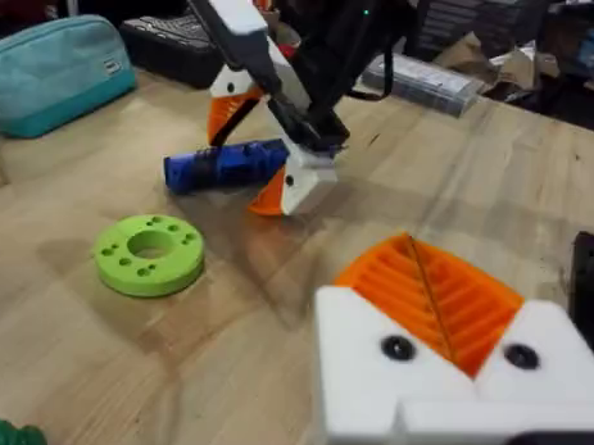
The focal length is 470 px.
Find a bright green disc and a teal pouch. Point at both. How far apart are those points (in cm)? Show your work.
Bright green disc: pixel (149, 249), depth ≈ 40.9 cm
Teal pouch: pixel (46, 75), depth ≈ 53.7 cm
Offset across the image ≈ 25.2 cm
Depth offset = 53.7 − 40.9 = 12.8 cm
Total distance = √(offset across the image² + depth offset²) = √(25.2² + 12.8²) = 28.3 cm
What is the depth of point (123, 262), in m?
0.374
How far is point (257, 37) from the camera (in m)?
0.303
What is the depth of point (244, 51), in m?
0.302
